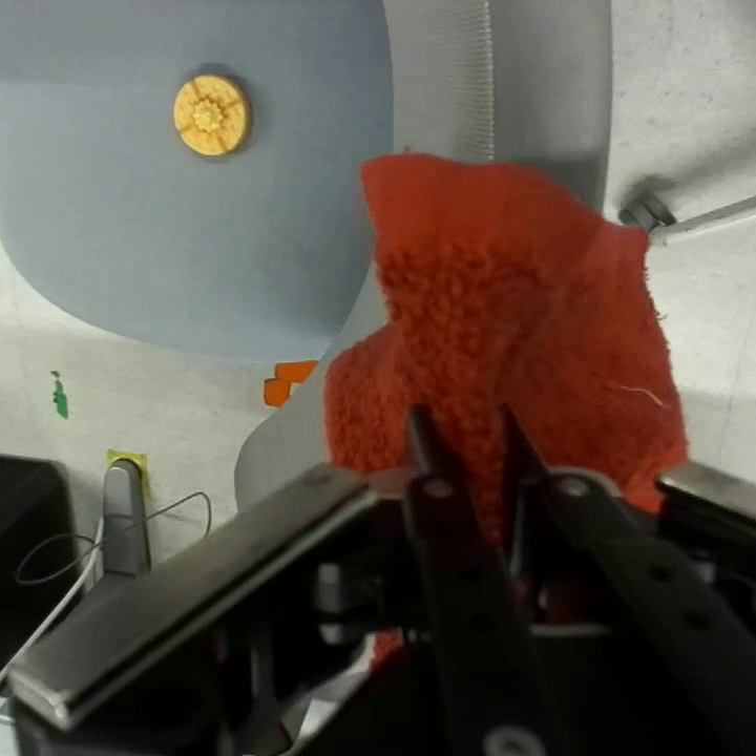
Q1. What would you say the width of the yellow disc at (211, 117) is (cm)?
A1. roughly 7.3 centimeters

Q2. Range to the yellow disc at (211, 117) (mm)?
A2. roughly 712 millimeters

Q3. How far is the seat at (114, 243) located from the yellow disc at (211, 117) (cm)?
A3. roughly 17.3 centimeters

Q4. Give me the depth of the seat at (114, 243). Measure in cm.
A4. roughly 79.4 centimeters

